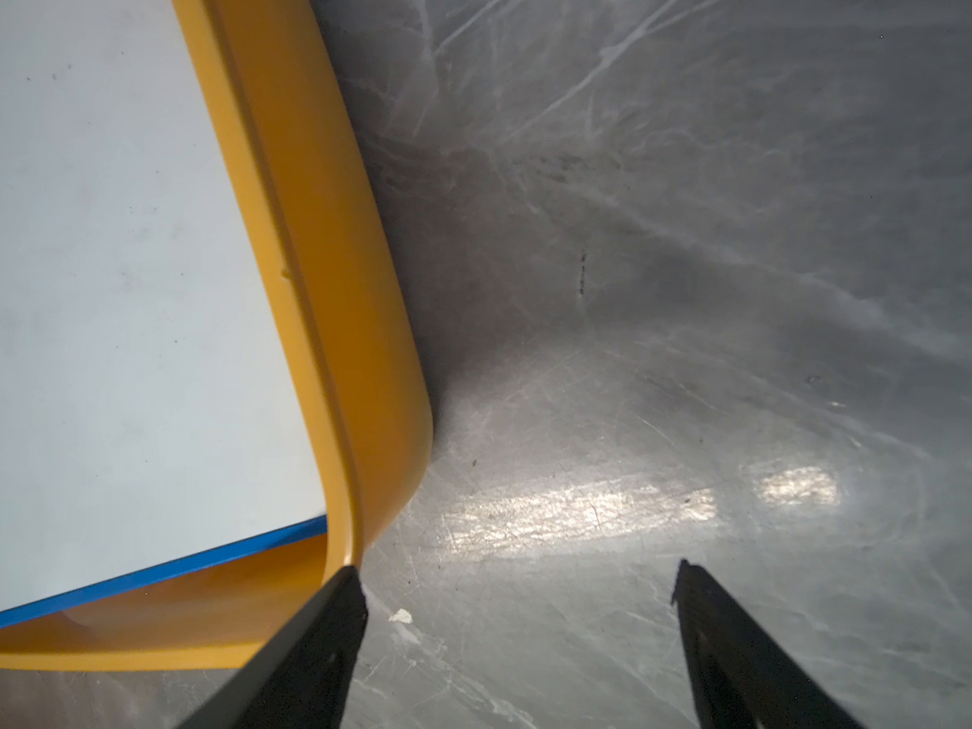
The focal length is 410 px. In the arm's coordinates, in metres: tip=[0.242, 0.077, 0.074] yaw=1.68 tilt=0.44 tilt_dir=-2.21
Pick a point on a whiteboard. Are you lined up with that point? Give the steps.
Whiteboard: at (130, 446)
Spot straight below the gripper: (581, 469)
Offset right in the picture ≈ -0.175 m
Offset up in the picture ≈ 0.003 m
Picture right, in the arm's axes = (cos(yaw), sin(yaw)) = (cos(1.68), sin(1.68)) = (-0.109, 0.994)
Picture up, in the arm's axes = (-sin(yaw), cos(yaw)) = (-0.994, -0.109)
Move = offset right × picture right + offset up × picture up = -0.175 × (-0.109, 0.994) + 0.003 × (-0.994, -0.109) = (0.016, -0.174) m
Goal = tip + move = (0.242, 0.077) + (0.016, -0.174) = (0.258, -0.097) m
Length of the move = √(0.016² + (-0.174)²) = 0.175 m
Lined up (within 0.02 m)? 0.175 ≥ 0.02, so no
